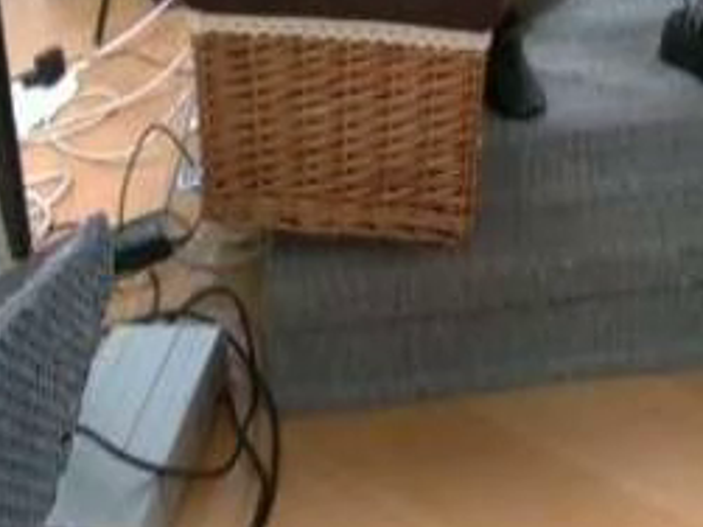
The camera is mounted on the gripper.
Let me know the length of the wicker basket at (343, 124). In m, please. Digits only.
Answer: 0.284
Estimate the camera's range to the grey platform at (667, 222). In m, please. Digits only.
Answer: 0.990
